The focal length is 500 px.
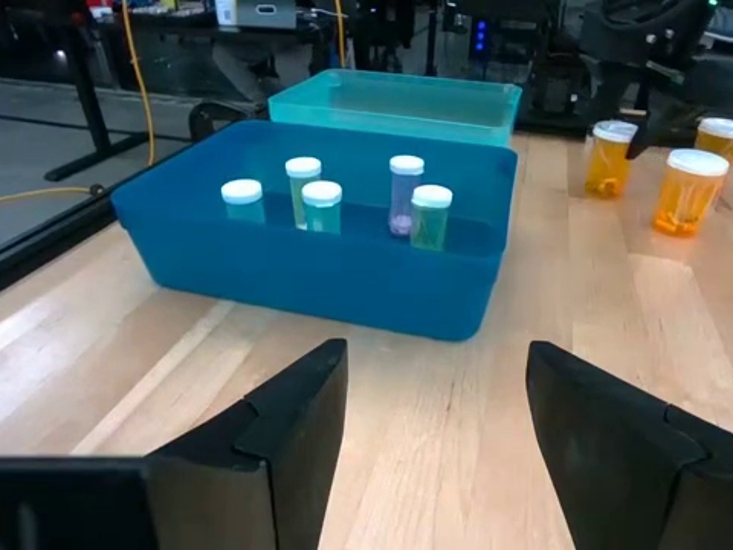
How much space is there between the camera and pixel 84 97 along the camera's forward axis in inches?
92.04

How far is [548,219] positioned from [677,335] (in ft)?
0.559

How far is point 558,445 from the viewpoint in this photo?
0.282ft

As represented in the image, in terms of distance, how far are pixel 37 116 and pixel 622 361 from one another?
3.633 metres

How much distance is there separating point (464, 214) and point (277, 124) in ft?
0.627

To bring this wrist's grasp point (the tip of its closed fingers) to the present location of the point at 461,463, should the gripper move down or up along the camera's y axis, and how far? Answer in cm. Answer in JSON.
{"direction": "down", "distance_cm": 7.3}

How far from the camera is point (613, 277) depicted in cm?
37.4

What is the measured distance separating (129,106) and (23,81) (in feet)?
3.647

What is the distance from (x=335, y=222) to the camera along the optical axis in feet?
1.175

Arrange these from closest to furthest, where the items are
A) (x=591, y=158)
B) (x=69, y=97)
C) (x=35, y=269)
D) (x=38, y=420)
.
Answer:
(x=38, y=420), (x=35, y=269), (x=591, y=158), (x=69, y=97)

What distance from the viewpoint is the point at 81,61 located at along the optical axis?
2202 mm

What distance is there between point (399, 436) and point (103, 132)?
2.691 metres

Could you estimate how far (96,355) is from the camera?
1.000ft

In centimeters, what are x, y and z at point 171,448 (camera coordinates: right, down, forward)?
(-2.4, 2.2, 6.3)

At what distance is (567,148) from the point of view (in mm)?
613

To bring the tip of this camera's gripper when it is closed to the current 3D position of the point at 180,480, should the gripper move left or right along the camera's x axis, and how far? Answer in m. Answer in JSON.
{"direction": "left", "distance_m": 0.032}

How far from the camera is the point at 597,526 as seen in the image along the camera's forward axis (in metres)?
0.073

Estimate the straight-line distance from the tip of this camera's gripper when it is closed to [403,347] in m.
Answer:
0.204

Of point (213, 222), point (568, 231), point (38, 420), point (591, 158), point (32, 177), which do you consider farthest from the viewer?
point (32, 177)

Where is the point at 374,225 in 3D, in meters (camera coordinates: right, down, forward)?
(0.008, -0.044, 0.442)

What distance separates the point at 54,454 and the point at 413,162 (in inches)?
11.67

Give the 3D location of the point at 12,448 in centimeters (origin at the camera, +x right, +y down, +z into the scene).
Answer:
(-17.3, 8.5, 24.9)

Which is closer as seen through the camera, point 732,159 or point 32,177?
point 732,159

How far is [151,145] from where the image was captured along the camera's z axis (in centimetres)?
261.5

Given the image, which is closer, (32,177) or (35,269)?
(35,269)

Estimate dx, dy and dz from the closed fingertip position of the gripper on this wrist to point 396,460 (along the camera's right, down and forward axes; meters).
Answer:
(-0.001, 0.071, 0.134)

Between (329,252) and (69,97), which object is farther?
(69,97)
